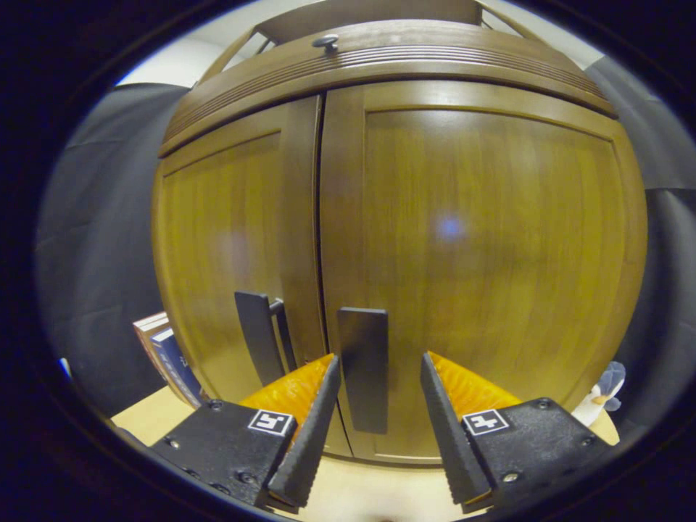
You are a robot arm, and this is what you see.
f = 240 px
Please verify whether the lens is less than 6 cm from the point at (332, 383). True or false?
false
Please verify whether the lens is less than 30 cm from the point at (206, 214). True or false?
true
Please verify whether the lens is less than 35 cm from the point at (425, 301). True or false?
true
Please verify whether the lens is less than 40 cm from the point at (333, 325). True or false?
true
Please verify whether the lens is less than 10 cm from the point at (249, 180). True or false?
false
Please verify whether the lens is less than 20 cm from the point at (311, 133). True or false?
true
